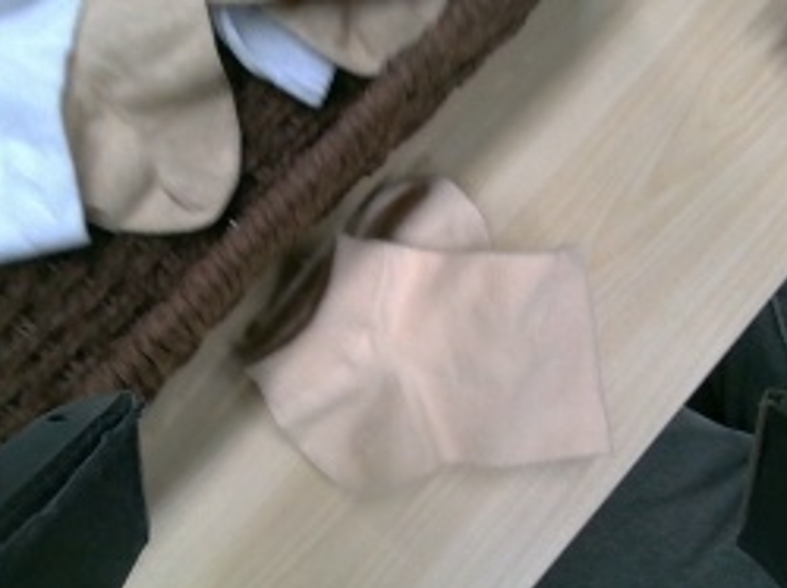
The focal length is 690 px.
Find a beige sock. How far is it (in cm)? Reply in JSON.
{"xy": [149, 108], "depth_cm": 23.8}
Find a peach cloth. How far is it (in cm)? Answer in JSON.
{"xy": [432, 375], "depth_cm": 24.6}
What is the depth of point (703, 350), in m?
0.29
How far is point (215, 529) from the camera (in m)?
0.26
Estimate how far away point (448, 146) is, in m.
0.27
